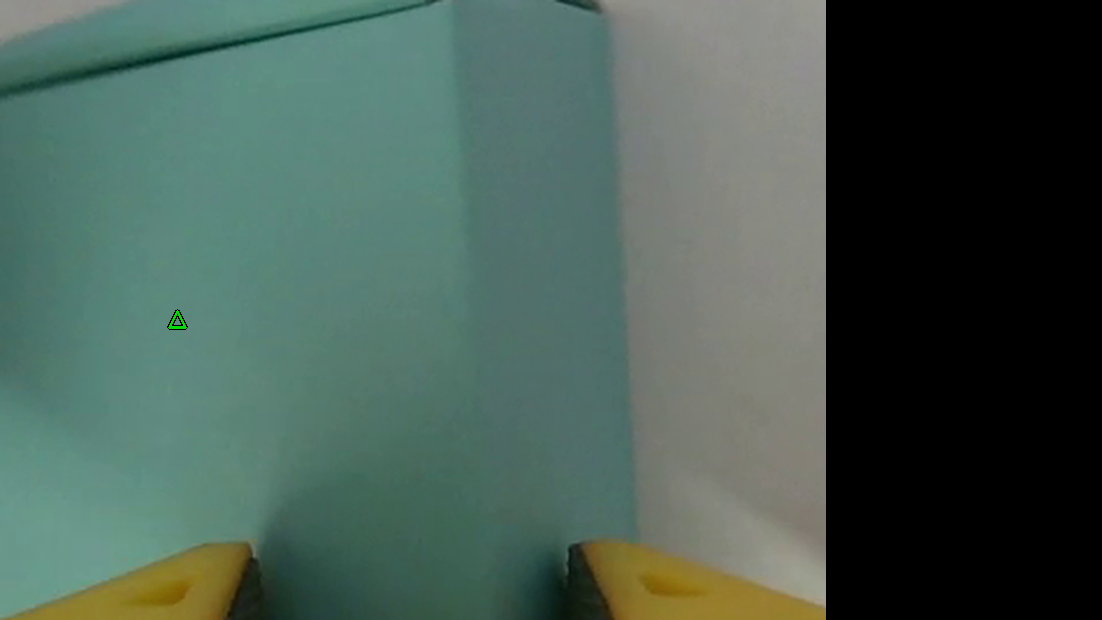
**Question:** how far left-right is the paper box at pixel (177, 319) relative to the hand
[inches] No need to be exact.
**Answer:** left by 1 inch

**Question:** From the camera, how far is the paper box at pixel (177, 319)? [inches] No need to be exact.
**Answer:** 4 inches

